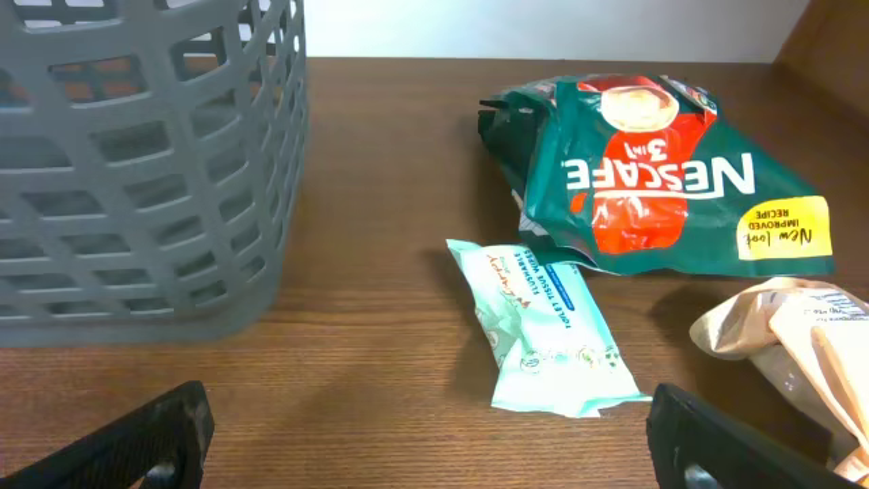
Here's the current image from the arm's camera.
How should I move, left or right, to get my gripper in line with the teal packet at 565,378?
Right.
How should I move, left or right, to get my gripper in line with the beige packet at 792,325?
Right.
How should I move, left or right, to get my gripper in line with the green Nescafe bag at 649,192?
Right.
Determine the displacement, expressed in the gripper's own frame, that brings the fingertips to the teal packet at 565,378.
6.4 cm to the right, 7.6 cm down and 9.4 cm forward.
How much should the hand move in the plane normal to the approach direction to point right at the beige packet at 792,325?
17.7 cm to the right and 5.5 cm down.
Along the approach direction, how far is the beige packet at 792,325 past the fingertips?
Roughly 10.8 cm.
